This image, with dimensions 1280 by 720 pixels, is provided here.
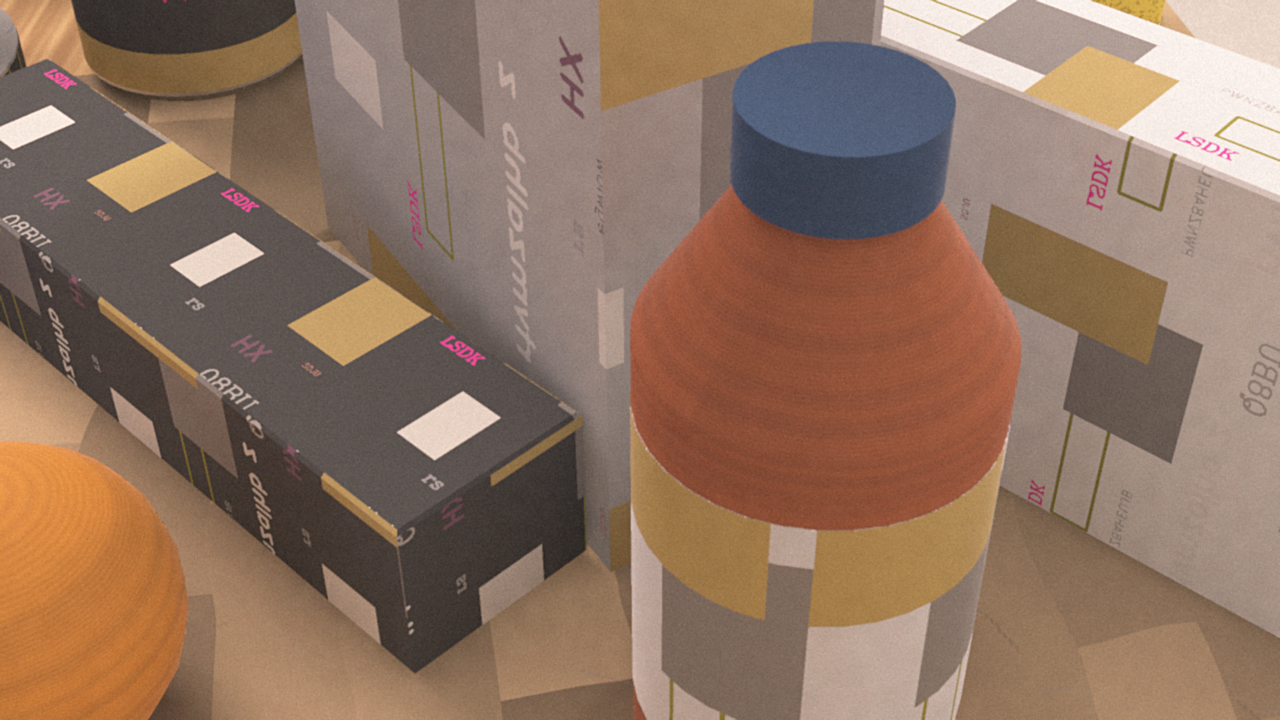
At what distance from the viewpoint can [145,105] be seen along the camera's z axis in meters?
0.482

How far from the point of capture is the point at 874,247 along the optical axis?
230 mm

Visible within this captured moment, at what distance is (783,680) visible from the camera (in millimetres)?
264

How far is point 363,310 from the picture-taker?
34.7 centimetres

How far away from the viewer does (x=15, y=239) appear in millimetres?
370

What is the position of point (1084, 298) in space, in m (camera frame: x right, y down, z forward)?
(0.083, -0.012, 0.320)

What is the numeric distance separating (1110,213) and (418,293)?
15.8 cm

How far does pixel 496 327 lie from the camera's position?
351mm

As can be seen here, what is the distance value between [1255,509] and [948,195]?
8.2cm

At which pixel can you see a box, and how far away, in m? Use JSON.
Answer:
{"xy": [281, 374], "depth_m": 0.332}

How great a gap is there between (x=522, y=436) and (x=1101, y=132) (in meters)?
0.118

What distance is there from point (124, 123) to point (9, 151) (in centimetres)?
2.7

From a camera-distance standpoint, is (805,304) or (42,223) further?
(42,223)

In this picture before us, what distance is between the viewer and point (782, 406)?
23.4 centimetres

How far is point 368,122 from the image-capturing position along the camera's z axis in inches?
14.87

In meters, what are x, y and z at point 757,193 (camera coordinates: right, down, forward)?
(0.016, -0.022, 0.229)

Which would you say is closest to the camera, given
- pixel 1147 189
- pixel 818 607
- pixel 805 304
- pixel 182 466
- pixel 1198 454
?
pixel 805 304

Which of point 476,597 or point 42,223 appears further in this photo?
point 42,223
